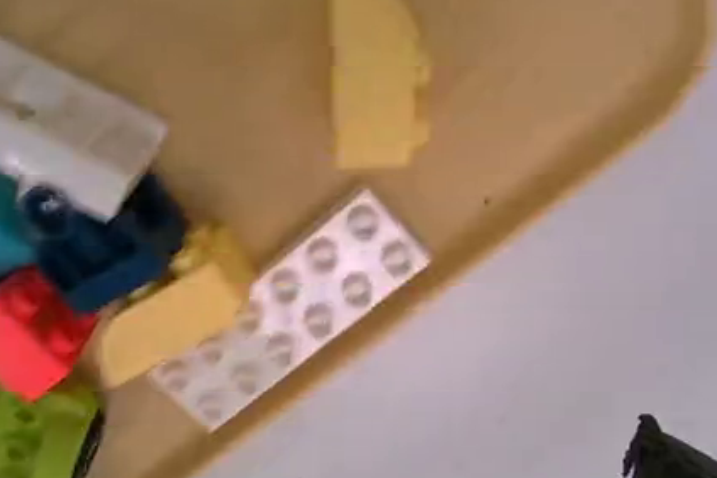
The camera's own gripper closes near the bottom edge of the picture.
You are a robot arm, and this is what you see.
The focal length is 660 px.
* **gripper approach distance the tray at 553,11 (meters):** 0.13
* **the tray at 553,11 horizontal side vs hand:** right
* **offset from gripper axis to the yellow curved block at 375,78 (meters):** 0.02 to the right, 0.03 up
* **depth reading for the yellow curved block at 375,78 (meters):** 0.17
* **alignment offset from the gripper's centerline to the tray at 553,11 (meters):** 0.07 to the right, 0.05 up
